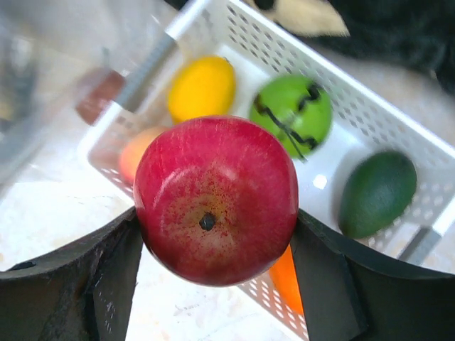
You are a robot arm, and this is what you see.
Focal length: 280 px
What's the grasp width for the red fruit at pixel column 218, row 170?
6.9 centimeters
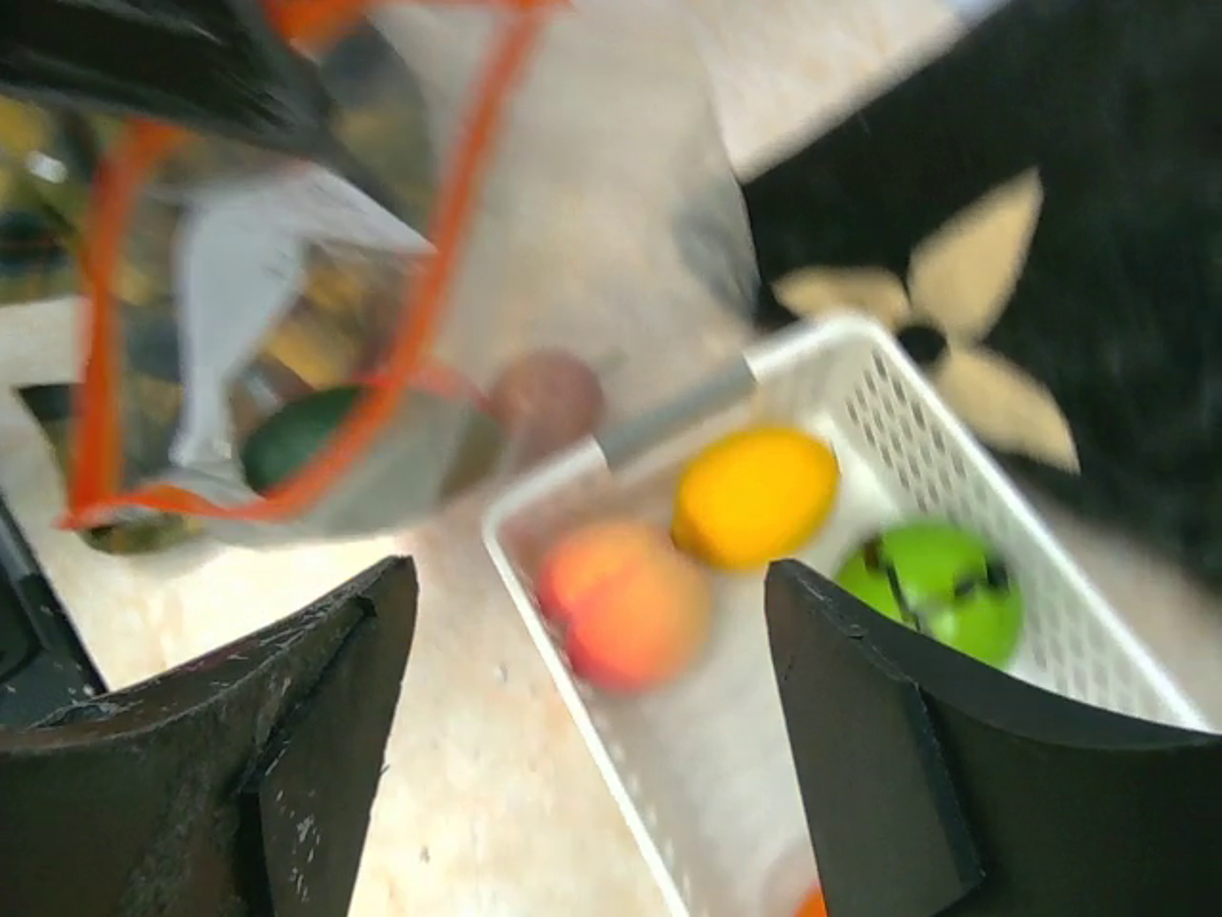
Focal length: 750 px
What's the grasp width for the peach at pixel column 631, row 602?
6.8 centimeters
